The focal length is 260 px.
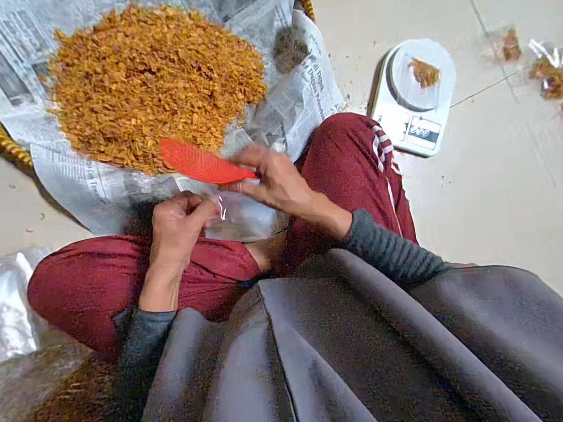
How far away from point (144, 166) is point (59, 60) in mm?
234

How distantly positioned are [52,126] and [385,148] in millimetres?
560

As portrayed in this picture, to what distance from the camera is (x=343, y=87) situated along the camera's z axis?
539 millimetres

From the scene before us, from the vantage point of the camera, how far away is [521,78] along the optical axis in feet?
1.989

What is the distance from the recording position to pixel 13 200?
0.434 metres

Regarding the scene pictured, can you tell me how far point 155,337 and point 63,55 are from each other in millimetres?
499

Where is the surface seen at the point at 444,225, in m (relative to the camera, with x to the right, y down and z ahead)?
(0.453, 0.042, 0.712)

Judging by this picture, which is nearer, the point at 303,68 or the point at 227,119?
the point at 303,68

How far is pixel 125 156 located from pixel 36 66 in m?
0.214

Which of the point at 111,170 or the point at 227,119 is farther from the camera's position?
the point at 227,119

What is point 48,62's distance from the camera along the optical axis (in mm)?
439

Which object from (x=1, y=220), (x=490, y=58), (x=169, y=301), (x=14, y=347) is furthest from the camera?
(x=490, y=58)

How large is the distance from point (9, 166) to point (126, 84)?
0.241m

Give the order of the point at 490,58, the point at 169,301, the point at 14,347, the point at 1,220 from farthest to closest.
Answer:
1. the point at 490,58
2. the point at 1,220
3. the point at 14,347
4. the point at 169,301

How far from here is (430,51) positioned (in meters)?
0.529

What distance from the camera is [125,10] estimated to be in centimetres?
46.0

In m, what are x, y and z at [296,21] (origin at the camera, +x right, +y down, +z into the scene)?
(0.025, -0.331, 0.446)

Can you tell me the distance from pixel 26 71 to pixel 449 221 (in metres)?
0.958

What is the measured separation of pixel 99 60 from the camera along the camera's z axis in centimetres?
41.1

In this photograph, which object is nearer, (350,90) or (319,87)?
(319,87)

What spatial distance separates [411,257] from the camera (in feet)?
0.994

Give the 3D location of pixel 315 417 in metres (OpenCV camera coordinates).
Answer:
(0.020, 0.125, 0.155)

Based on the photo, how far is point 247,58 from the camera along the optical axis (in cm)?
48.5
